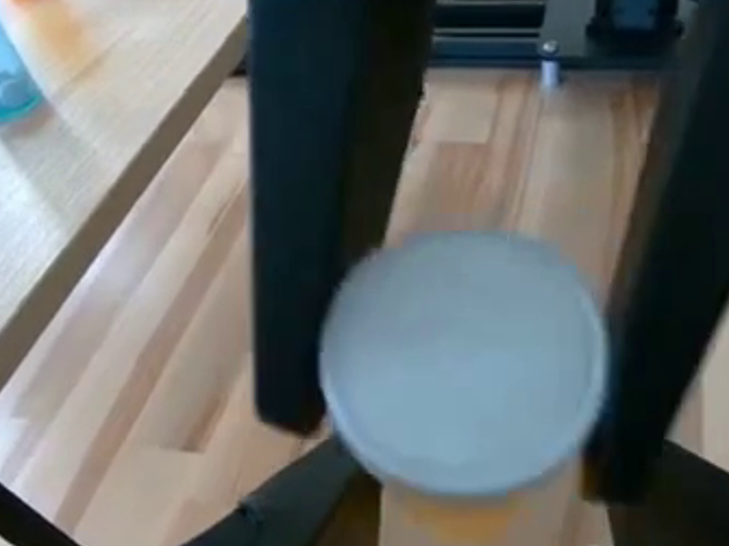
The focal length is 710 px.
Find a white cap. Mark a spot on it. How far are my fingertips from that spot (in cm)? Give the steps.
Where the fingertips would meet: pixel (507, 455), depth ≈ 11.0 cm
White cap: pixel (464, 336), depth ≈ 6.7 cm
Ahead = object depth − fingertip depth = 6.7 − 11.0 = -4.3 cm
Right of the fingertips ≈ -0.8 cm
Down from the fingertips ≈ -1.9 cm
Total distance = √(ahead² + right² + down²) = √((-4.3)² + (-0.8)² + (-1.9)²) = 4.8 cm
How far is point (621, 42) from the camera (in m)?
0.468
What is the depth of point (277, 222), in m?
0.069
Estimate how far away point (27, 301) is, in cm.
19.5
